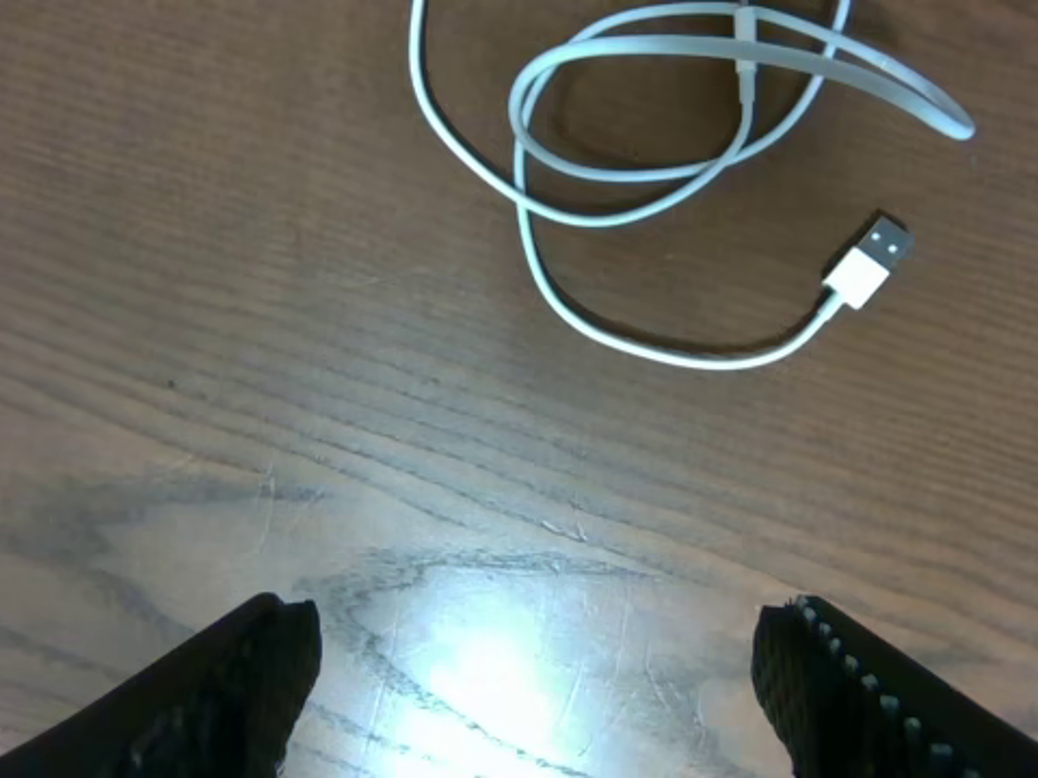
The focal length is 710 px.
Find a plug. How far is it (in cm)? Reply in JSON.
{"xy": [868, 262], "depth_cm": 20.8}
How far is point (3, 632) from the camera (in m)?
0.226
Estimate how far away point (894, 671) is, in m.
0.072
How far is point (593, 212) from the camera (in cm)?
21.0
